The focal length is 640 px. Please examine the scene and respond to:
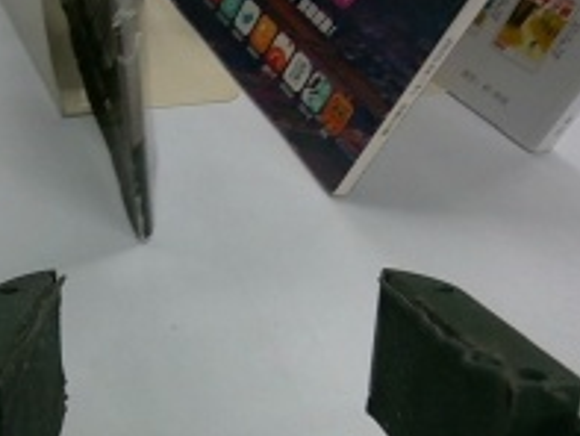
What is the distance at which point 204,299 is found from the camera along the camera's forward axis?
0.650 ft

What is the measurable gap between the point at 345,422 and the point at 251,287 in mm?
52

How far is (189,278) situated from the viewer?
20.3 cm

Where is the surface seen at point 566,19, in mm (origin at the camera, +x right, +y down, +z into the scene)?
(114, -83, 305)

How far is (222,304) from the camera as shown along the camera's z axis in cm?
19.9

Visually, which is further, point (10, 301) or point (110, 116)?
point (110, 116)

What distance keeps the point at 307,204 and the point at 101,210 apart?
79 millimetres

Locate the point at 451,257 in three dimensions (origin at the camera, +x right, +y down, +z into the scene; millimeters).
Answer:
(59, 15, 253)

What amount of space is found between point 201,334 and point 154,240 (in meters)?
0.039

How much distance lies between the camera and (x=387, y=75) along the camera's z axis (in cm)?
23.8

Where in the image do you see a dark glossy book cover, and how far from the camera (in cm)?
(325,19), 26.1 cm

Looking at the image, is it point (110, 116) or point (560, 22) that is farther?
point (560, 22)

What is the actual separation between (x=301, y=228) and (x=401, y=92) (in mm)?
57

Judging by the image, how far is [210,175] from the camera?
0.243 metres

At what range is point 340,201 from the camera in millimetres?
256

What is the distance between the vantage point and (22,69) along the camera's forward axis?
0.255 meters

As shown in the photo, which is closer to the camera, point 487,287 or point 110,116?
point 110,116

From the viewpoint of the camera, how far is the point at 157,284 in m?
0.196
